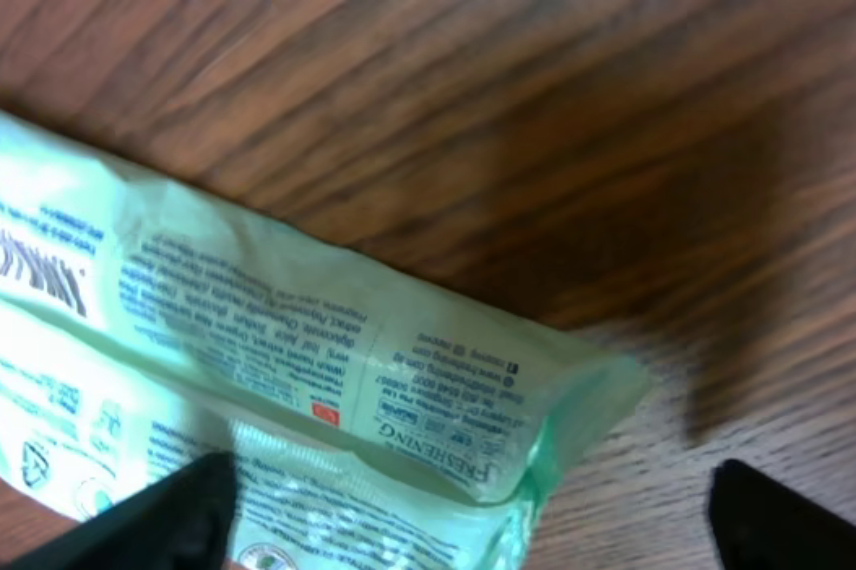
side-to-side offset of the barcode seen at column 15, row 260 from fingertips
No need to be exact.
Left by 8 cm.

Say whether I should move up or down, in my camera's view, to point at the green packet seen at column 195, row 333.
Up.

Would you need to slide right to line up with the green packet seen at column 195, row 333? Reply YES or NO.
NO.

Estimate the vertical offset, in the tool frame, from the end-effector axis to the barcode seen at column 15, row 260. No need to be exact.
Up by 4 cm.

